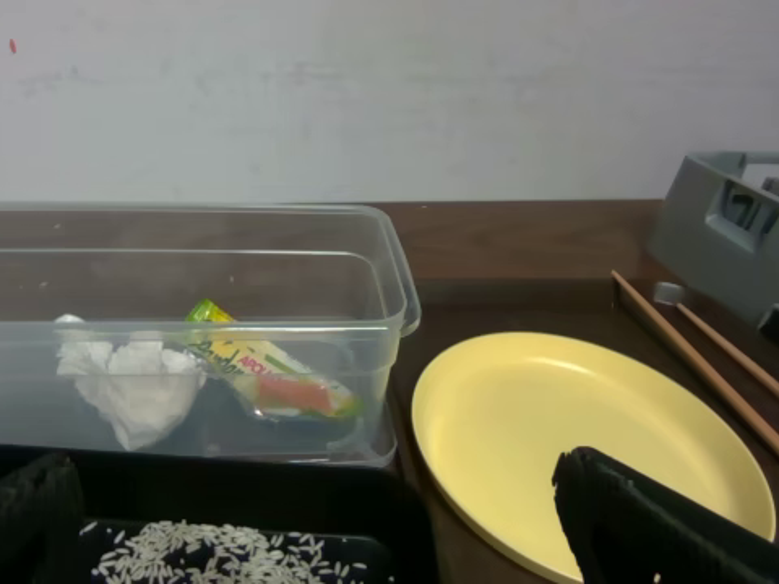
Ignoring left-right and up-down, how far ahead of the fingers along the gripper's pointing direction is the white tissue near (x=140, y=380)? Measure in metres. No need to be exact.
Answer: The white tissue near (x=140, y=380) is 0.14 metres ahead.
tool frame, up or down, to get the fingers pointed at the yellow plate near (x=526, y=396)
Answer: Move down.
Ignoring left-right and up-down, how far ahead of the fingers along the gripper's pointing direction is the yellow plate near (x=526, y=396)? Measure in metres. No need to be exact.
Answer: The yellow plate near (x=526, y=396) is 0.21 metres ahead.
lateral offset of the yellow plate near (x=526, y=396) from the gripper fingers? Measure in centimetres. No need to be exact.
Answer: About 14 centimetres right.
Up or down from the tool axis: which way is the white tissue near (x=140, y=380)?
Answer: It's down in the gripper's frame.
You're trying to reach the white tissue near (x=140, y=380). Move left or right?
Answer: Easy: left.
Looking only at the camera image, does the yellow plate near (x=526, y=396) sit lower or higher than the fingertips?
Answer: The yellow plate near (x=526, y=396) is higher in the camera image.
